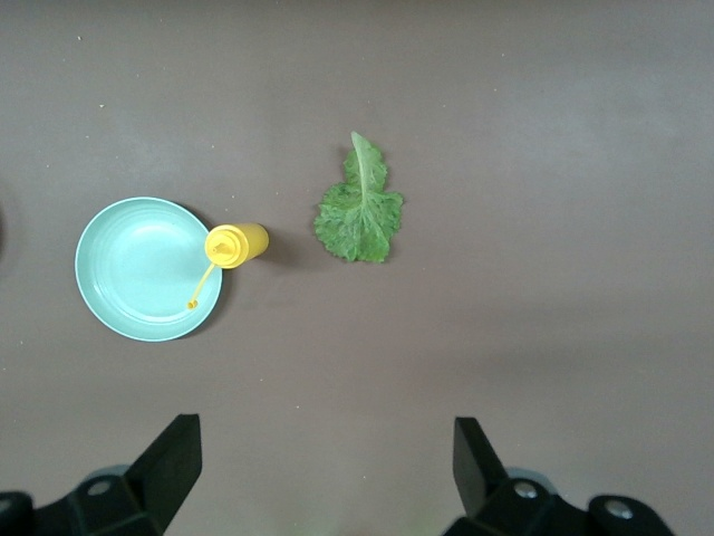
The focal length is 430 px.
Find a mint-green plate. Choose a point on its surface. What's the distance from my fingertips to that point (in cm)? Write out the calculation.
Where the fingertips would meet: pixel (331, 427), depth ~ 16.4 cm
Mint-green plate: pixel (146, 268), depth ~ 60.4 cm
Forward = object depth - fingertip depth = 60.4 - 16.4 = 44.0 cm
Right of the fingertips ~ -28.9 cm
Down from the fingertips ~ -6.2 cm
Distance = sqrt(forward**2 + right**2 + down**2) = sqrt(44.0**2 + (-28.9)**2 + (-6.2)**2) = 53.0 cm
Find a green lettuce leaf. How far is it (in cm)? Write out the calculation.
Location: (362, 212)
Edge pixels: (341, 257), (384, 162)
Size in the image = sqrt((384 - 341)**2 + (257 - 162)**2) = 104 px
True size ~ 14.4 cm
Depth = focal length * true size / size in the image = 430 * 14.4 / 104 = 59.5 cm
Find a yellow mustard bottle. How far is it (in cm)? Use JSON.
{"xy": [235, 246], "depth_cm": 45.4}
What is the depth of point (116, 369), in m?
0.629
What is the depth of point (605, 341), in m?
0.636
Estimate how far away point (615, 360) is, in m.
0.640
